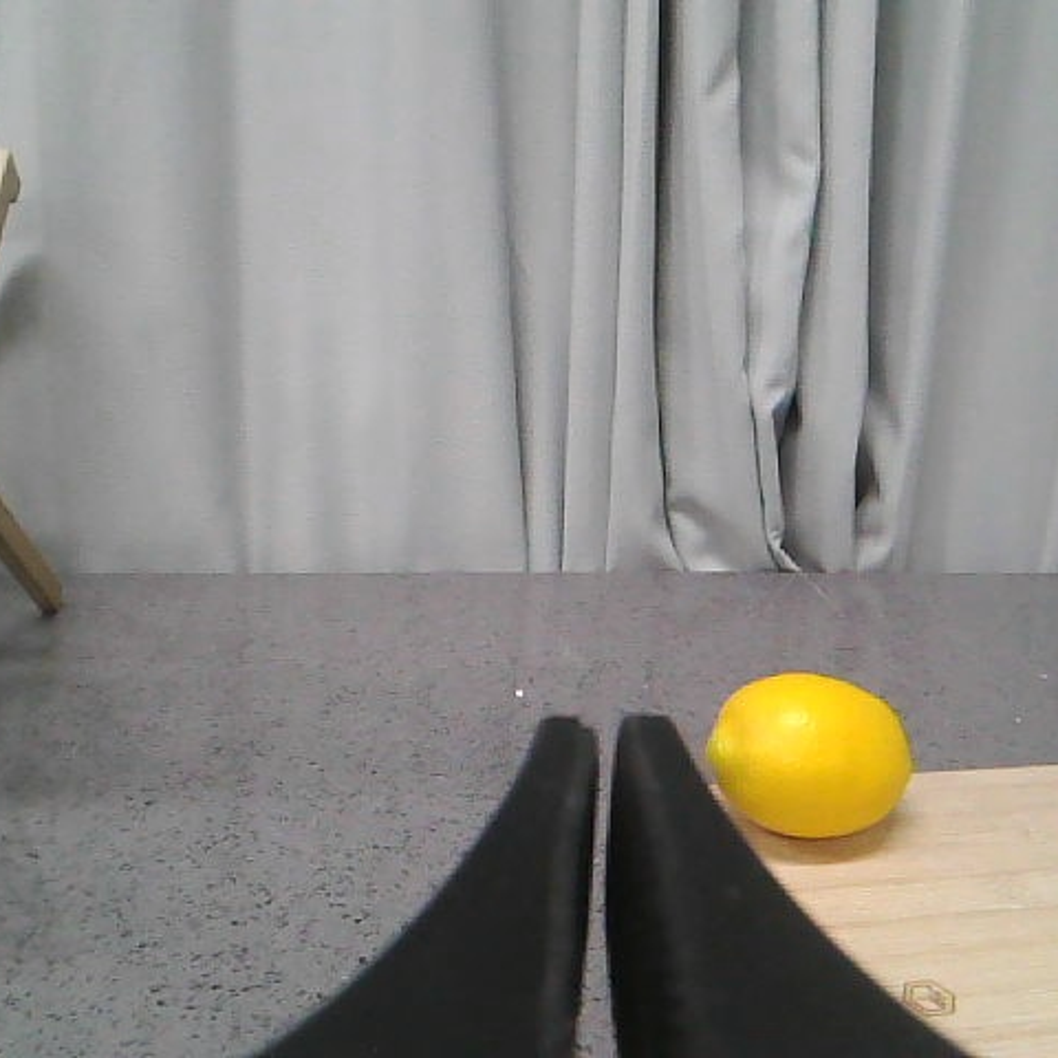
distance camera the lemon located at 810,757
41.2 centimeters.
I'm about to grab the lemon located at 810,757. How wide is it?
7.7 centimeters.
